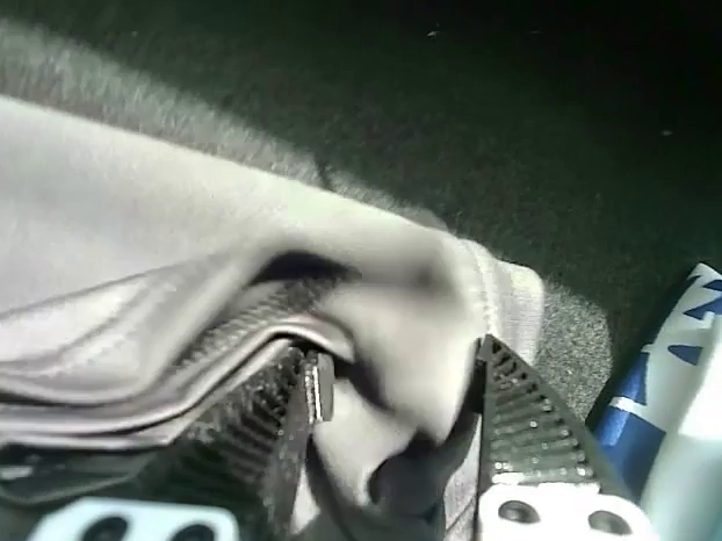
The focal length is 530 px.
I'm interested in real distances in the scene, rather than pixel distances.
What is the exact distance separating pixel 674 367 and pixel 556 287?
4.1 cm

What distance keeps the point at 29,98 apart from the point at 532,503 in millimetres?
161

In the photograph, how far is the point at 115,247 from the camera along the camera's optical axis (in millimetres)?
143

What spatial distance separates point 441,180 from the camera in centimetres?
17.2

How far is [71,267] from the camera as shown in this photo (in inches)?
5.53

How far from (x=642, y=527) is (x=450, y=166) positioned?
121mm

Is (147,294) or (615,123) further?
(615,123)

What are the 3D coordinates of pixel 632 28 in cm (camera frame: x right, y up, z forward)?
(9.9, 8.9, 19.4)

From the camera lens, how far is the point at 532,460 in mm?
89

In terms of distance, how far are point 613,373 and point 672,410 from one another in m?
0.029

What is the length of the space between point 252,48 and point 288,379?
0.343ft

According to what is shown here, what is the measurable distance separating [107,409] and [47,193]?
5.9cm

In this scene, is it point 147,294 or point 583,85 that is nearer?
point 147,294

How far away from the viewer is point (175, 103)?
0.513ft

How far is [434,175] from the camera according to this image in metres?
0.171

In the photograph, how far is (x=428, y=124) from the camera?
0.566 feet

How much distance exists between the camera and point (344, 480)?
14.0cm

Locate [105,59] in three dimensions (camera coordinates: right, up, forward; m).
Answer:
(-0.075, 0.061, 0.153)

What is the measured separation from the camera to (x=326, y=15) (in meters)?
0.169

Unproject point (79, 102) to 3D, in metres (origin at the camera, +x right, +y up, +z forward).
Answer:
(-0.081, 0.048, 0.151)
